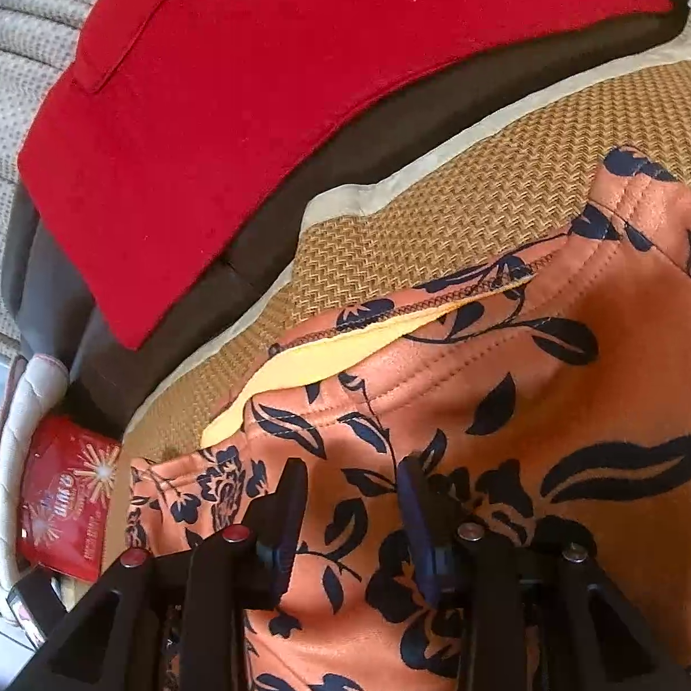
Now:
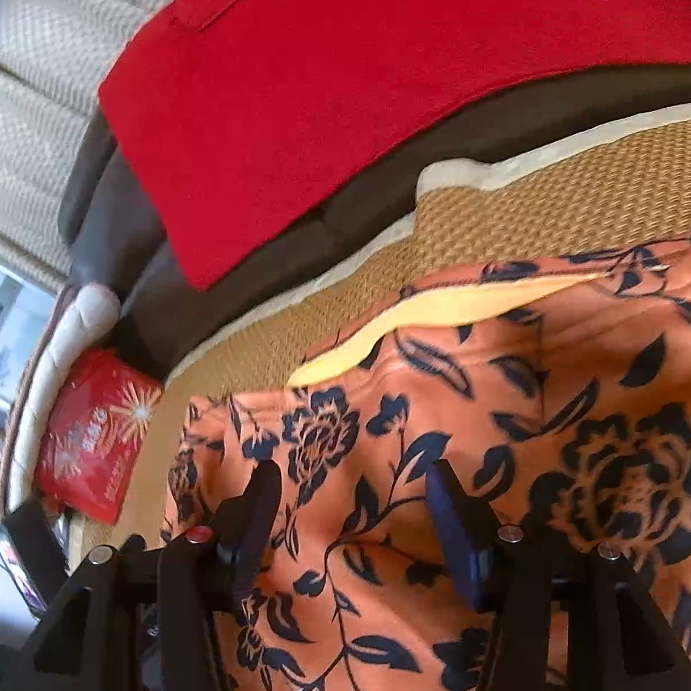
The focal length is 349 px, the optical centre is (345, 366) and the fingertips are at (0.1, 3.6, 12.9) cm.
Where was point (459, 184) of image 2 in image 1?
[337, 215]
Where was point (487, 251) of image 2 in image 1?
[357, 287]
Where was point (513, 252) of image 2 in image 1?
[383, 284]
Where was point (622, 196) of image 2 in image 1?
[497, 196]
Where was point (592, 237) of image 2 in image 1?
[461, 252]
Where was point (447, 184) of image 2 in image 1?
[325, 217]
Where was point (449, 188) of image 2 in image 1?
[326, 222]
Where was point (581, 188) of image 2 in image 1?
[455, 195]
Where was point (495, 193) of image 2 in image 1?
[374, 217]
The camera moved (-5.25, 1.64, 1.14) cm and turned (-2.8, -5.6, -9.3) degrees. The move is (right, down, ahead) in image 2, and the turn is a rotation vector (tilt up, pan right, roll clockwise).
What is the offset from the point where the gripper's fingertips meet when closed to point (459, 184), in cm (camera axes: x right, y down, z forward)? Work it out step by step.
In image 1: (337, 215)
Lens distortion: too large to triangulate
Depth by eye: about 26.7 cm
Right of the camera: about 10.2 cm
Down from the camera: about -16.2 cm
Offset = (right, down, depth) - fingertips = (10.2, -16.2, 26.7) - (0.1, 3.6, 12.9) = (10.1, -19.8, 13.8) cm
If I closed now, would that point be between the fingertips? no
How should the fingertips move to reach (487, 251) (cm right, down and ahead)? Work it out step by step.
In image 1: (357, 287)
Lens distortion: too large to triangulate
Depth by eye: about 22.9 cm
Right of the camera: about 10.4 cm
Down from the camera: about -8.4 cm
Offset = (right, down, depth) - fingertips = (10.4, -8.4, 22.9) - (0.1, 3.6, 12.9) = (10.3, -12.0, 10.0) cm
If I closed now, would that point be between the fingertips? no
